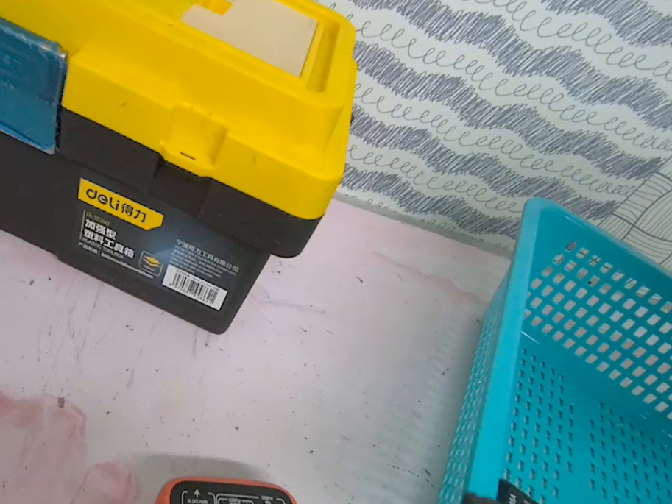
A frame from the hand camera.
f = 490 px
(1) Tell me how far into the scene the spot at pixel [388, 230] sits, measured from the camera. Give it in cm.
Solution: 54.6 cm
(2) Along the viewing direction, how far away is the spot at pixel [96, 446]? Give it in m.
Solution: 0.256 m
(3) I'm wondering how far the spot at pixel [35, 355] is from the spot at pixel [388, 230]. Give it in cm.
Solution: 36.9 cm
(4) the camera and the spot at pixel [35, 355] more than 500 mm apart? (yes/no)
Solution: No
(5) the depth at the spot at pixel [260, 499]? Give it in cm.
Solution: 25.1 cm
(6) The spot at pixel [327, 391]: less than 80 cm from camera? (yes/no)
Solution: Yes
